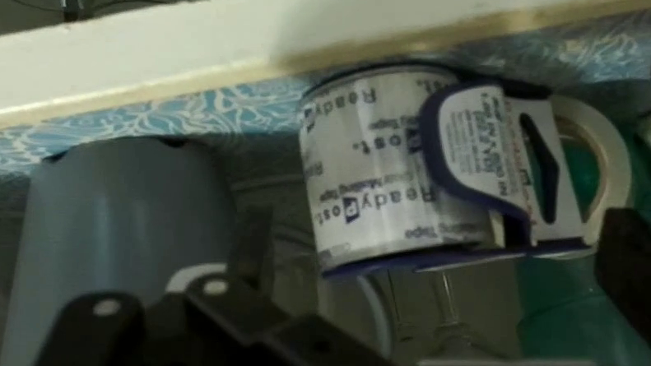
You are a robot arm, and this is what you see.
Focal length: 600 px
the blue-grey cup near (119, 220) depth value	17.4 cm
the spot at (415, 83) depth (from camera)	15.4 cm
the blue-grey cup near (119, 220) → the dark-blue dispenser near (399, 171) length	8.3 cm
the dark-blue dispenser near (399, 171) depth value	14.8 cm
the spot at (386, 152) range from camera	14.9 cm
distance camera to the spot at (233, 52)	15.1 cm
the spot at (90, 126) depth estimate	16.8 cm
